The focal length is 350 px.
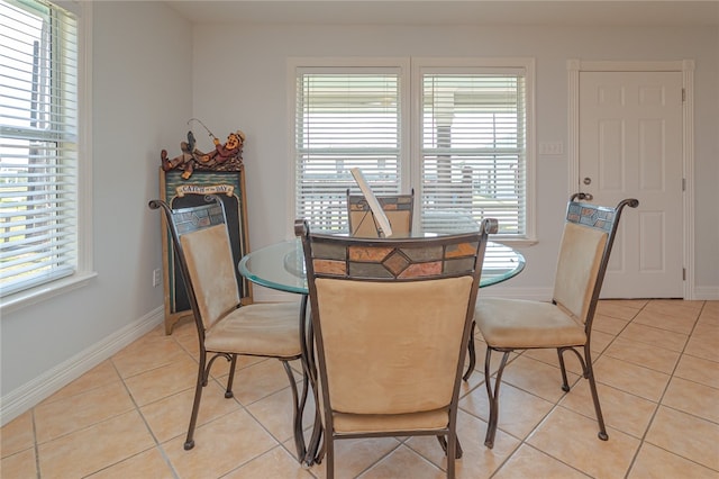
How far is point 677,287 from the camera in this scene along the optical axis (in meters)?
3.25

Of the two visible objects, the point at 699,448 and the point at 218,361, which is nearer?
the point at 699,448

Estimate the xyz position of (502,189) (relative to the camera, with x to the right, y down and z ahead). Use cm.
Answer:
(133, -46, 325)

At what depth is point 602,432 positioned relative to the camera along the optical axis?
145cm

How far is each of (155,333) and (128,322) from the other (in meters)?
0.23

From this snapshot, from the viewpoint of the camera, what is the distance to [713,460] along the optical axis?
1.33 m

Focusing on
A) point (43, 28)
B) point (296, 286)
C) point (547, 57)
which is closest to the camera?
point (296, 286)

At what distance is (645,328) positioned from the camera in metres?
2.60

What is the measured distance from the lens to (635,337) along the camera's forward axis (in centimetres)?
244

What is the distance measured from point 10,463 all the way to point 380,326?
1590 mm

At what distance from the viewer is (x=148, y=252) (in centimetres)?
262

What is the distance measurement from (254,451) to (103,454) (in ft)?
1.94

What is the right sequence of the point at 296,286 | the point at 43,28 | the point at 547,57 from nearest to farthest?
the point at 296,286 → the point at 43,28 → the point at 547,57

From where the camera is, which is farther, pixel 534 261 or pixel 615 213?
pixel 534 261

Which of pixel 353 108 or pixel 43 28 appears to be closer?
pixel 43 28

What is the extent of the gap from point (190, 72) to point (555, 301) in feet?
10.9

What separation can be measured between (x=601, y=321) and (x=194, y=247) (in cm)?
296

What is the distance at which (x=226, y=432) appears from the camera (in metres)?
1.52

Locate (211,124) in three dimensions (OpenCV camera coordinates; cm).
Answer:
(-133, -104, 316)

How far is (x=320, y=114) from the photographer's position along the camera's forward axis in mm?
3188

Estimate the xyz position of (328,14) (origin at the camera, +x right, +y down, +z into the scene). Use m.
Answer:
(-0.26, -1.88, 2.94)

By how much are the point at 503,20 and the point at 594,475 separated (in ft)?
10.9

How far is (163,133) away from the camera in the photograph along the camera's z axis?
2.77 meters
